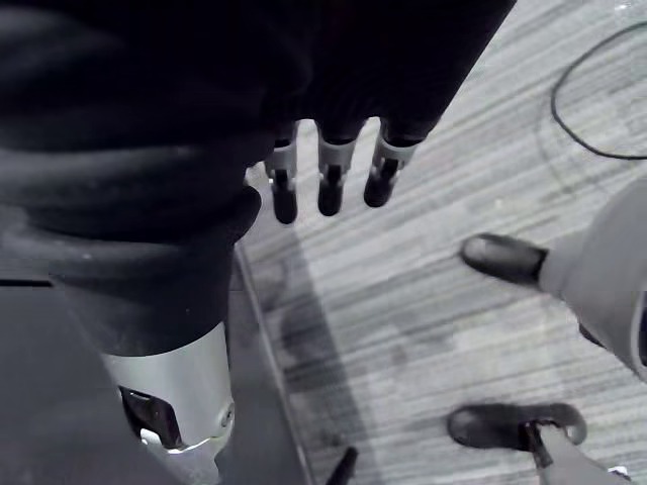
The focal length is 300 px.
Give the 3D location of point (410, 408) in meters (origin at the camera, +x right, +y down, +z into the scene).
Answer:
(0.170, 0.280, 0.544)

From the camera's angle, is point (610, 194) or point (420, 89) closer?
point (420, 89)

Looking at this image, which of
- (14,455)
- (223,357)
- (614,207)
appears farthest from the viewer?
(614,207)

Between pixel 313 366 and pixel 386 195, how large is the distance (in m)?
0.518

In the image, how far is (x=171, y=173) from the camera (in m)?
0.046

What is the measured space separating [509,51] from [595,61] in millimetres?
129

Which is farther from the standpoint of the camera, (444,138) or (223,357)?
(444,138)

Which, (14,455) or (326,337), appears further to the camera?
(326,337)

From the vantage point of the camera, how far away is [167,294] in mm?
58

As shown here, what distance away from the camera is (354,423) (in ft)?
1.901

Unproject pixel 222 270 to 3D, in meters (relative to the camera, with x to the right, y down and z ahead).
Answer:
(-0.020, 0.004, 0.066)

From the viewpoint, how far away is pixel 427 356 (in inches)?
21.19

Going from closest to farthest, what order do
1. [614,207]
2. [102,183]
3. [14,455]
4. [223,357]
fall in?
1. [102,183]
2. [223,357]
3. [14,455]
4. [614,207]

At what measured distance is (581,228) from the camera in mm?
477

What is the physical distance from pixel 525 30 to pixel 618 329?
1.757ft

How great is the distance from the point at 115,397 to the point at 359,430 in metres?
0.483

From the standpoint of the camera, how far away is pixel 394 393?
0.555 metres

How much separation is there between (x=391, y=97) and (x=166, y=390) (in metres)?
0.092

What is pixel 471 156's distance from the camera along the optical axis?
528mm

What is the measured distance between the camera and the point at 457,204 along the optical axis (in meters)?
0.533

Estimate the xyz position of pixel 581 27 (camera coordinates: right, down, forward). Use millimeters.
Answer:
(425, -357, 475)

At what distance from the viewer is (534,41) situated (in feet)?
1.634

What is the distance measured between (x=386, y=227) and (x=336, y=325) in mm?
214
